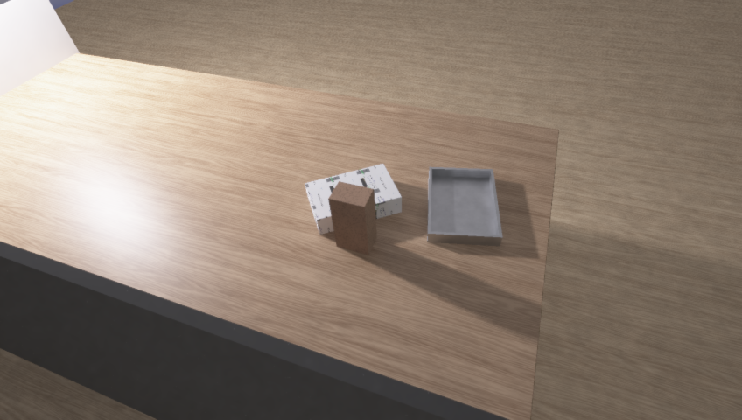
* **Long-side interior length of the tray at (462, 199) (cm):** 22
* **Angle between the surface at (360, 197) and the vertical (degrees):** 90
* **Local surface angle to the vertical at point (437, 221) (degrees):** 90
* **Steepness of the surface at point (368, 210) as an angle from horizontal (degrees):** 90
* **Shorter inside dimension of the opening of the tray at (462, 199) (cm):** 15
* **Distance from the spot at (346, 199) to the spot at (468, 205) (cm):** 35
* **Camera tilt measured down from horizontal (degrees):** 47
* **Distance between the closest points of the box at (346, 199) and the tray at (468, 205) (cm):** 12
